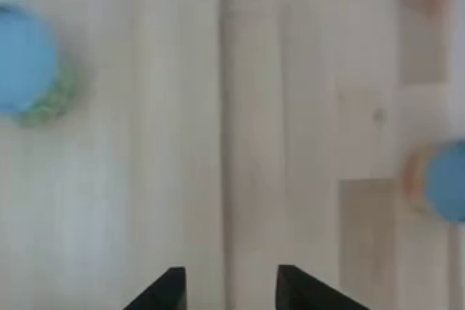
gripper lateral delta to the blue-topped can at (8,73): left 0.114m
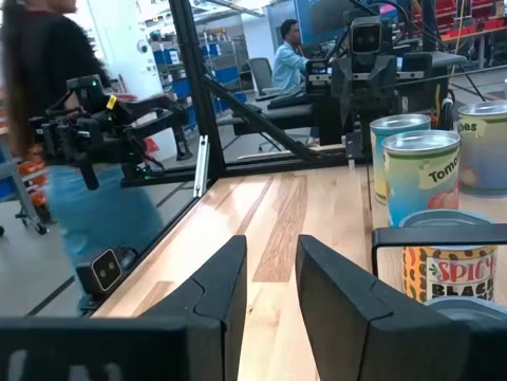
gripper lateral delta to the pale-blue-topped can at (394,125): right 0.178m
